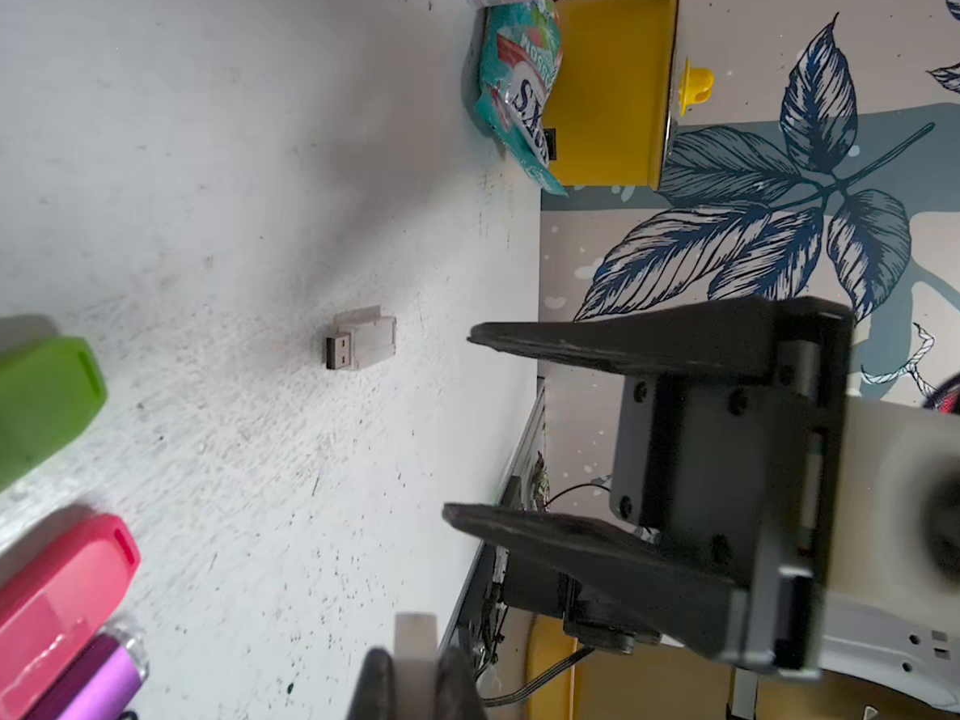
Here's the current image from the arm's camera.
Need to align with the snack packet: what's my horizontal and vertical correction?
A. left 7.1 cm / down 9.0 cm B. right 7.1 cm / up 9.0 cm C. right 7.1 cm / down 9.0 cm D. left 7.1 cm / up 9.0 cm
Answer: B. right 7.1 cm / up 9.0 cm
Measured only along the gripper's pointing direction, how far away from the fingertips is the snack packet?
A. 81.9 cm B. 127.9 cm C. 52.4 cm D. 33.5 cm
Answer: D. 33.5 cm
